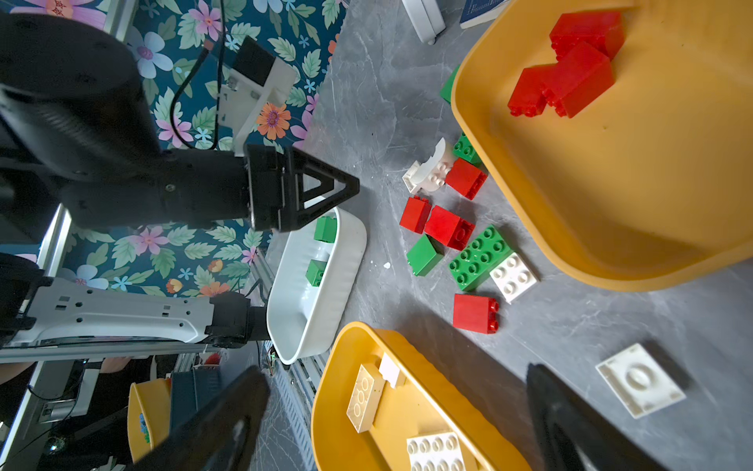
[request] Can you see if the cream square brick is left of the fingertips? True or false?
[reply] False
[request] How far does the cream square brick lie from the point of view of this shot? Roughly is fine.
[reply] 17 cm
